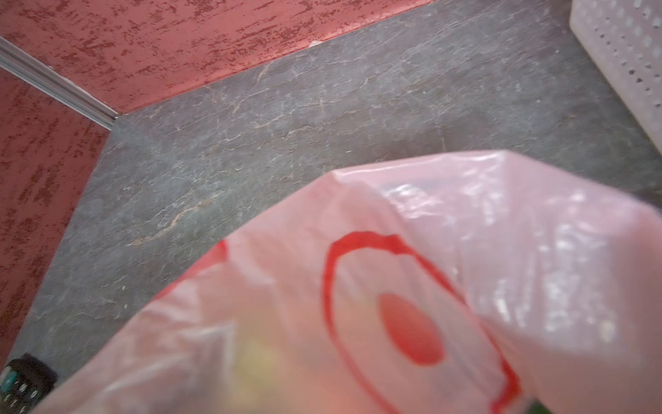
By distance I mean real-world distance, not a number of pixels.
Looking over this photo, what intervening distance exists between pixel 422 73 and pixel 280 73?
23.3cm

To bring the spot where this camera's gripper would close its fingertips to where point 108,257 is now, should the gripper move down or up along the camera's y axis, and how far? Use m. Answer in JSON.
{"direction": "down", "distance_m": 0.038}

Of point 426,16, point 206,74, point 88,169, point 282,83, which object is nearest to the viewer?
point 426,16

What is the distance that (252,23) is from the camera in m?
0.394

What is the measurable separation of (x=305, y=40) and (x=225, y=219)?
31.2cm

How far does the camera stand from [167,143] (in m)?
0.447

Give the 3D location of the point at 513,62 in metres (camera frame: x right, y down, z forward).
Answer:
(0.207, -0.144, 0.257)

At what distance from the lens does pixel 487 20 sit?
0.950 feet

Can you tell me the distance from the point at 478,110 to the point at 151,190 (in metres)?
0.506

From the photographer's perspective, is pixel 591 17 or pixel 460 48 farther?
pixel 460 48

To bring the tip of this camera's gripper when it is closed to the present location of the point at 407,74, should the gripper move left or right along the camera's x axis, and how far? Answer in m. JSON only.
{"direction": "right", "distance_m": 0.106}

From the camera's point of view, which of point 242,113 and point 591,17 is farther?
point 242,113

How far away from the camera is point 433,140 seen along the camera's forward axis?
10.16 inches

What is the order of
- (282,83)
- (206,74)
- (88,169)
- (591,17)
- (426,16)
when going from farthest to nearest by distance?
(88,169)
(206,74)
(282,83)
(426,16)
(591,17)

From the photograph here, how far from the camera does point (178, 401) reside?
63mm

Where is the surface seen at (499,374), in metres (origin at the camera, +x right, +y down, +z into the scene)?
(0.112, 0.105, 0.150)

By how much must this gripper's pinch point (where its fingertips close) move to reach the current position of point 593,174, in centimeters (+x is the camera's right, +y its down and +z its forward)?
(22.6, -7.1, 10.1)

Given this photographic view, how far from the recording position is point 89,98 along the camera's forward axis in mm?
549

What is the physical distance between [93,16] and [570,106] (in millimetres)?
684

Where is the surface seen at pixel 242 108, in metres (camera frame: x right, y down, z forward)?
(-0.146, -0.150, 0.402)

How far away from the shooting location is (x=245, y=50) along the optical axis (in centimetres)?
44.0

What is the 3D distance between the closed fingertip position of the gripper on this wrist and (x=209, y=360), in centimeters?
4.2

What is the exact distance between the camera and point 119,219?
1.353 feet

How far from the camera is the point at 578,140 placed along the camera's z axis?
20.9 cm

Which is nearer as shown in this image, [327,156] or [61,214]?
[327,156]

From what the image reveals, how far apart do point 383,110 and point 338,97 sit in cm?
7.3

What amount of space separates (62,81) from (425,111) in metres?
0.748
